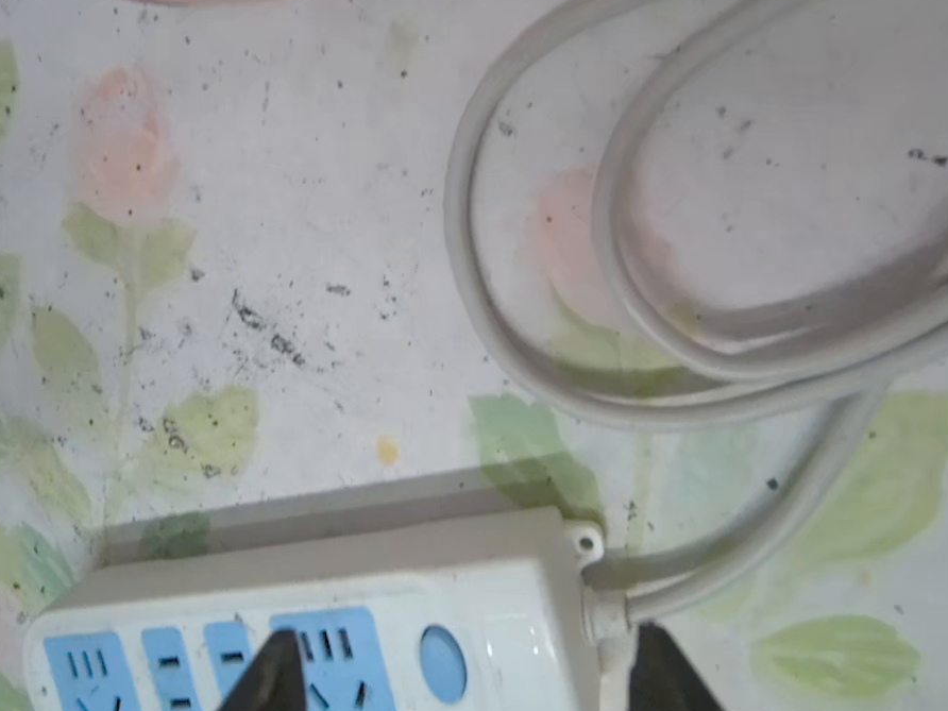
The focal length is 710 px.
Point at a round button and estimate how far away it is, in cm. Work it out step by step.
Location: (446, 680)
Edge pixels: (432, 626), (454, 703)
Span in pixels = √((454 - 432)² + (703 - 626)²) = 80 px
Real span ≈ 2.1 cm
Distance = focal length × real span / span in pixels = 710 × 2.1 / 80 = 18.6 cm
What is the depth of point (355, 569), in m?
0.200
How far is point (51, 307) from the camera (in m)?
0.255
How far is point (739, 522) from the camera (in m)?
0.191
